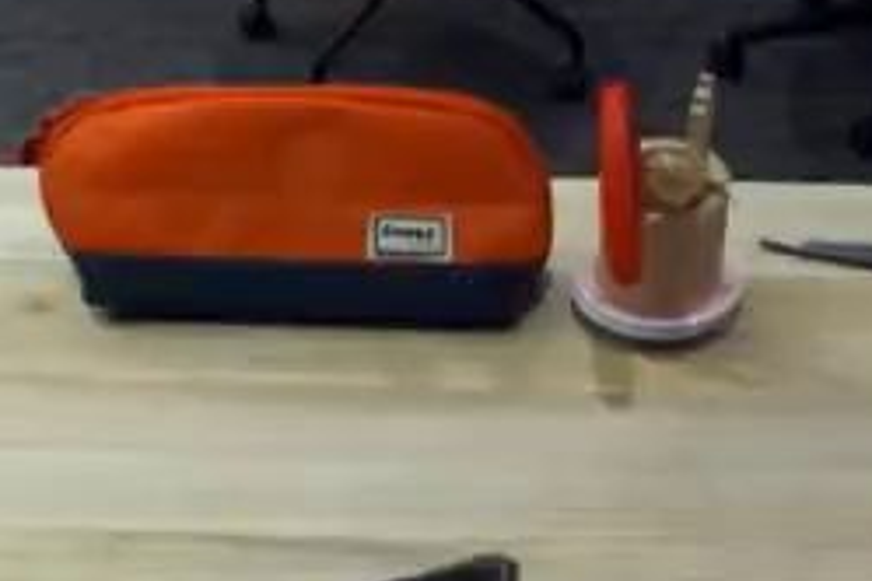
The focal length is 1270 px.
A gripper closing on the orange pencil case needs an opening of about four inches.
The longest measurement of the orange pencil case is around nine inches.
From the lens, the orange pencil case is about twenty-three inches away.
